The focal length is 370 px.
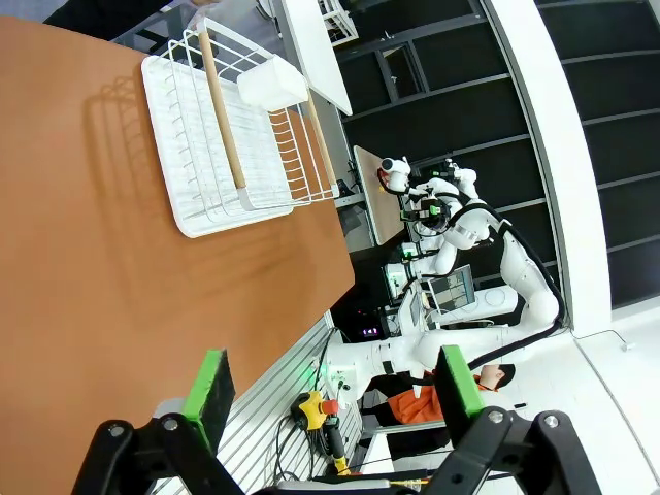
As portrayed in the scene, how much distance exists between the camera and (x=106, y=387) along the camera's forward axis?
0.348 m

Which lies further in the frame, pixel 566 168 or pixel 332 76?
pixel 566 168

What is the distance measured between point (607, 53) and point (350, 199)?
4.150 meters

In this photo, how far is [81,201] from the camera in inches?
14.78

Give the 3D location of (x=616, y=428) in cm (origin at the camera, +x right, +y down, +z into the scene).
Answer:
(239.0, 144.7, 218.9)

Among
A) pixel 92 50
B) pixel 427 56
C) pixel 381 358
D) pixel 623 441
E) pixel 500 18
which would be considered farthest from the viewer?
pixel 427 56

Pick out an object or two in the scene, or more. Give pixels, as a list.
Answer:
- white rack (232, 133)

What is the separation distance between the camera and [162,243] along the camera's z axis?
1.617ft

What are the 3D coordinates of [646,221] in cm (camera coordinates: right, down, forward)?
(409.4, -42.4, 355.3)

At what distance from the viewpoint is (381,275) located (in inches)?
84.11

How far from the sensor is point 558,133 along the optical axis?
12.034ft

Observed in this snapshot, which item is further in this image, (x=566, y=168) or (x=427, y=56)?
(x=427, y=56)

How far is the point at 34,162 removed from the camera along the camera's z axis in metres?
0.314

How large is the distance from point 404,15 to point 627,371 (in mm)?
5071

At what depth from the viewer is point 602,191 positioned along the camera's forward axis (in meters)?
3.686

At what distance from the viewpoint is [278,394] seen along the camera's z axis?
2.747 ft

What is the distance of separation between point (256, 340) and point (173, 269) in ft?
0.719

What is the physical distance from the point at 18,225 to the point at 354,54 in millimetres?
5169
